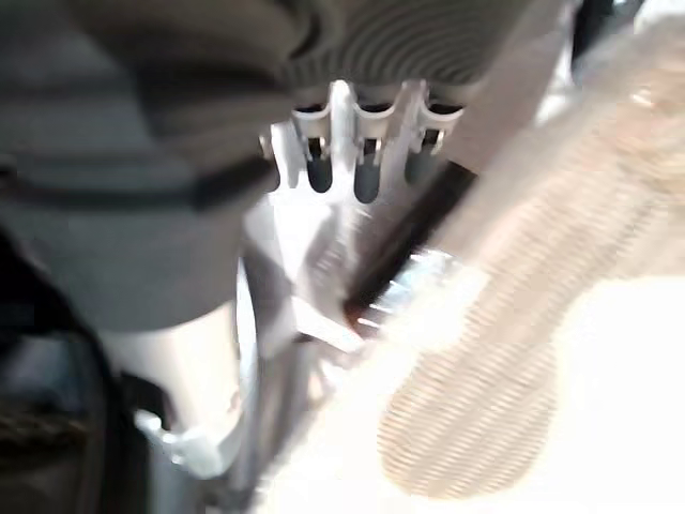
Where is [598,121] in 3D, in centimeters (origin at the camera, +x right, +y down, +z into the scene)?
(11.5, -6.4, 14.3)

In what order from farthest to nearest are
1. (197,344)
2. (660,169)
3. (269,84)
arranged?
(660,169) > (197,344) > (269,84)

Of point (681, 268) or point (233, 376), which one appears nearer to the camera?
point (233, 376)

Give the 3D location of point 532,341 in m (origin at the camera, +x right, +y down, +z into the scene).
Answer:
(0.103, 0.034, 0.170)

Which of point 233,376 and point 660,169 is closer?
point 233,376

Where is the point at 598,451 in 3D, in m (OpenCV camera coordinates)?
(0.154, 0.100, 0.190)

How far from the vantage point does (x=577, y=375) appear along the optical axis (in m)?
0.180

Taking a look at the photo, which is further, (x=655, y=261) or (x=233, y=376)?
(x=655, y=261)

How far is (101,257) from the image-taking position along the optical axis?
0.065 m

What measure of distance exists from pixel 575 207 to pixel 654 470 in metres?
0.169

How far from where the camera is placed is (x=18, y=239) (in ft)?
0.207

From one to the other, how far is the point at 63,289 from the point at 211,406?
0.157 ft

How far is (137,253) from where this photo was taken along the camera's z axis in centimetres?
6.5

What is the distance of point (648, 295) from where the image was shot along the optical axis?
0.170m

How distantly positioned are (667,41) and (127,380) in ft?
0.745

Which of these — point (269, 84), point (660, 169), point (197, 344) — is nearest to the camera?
point (269, 84)

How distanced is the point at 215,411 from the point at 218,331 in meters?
0.030

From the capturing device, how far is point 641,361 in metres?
0.179

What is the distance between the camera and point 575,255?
6.39 inches

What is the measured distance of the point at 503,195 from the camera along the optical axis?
0.150 m

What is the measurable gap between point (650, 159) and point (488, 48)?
5.23 inches

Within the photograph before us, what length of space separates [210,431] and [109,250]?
65mm

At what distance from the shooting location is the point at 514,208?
0.151 metres
